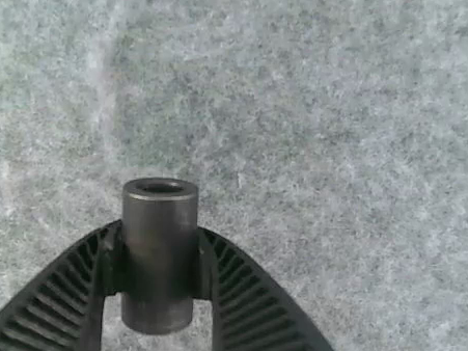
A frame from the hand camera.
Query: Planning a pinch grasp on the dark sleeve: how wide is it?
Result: approximately 1.9 centimeters
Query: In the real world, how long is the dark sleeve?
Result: approximately 4.1 centimeters
